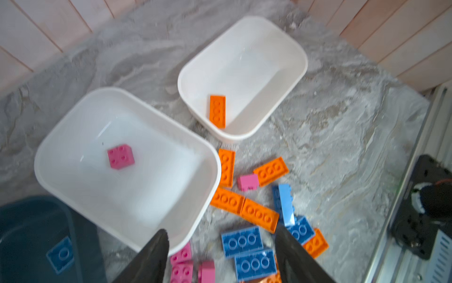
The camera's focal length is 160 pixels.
Prompt: If a waterline drawn on the image rose steadily from its bottom edge, which of the pink brick near (120, 157) or the blue brick near (60, 255) would it reach last?
Response: the pink brick

Prompt: If you pan a magnifier upward starting at the photo's bottom edge, which of the blue brick near (60, 255) or the pink brick near (120, 157) does it pass over first?
Response: the blue brick

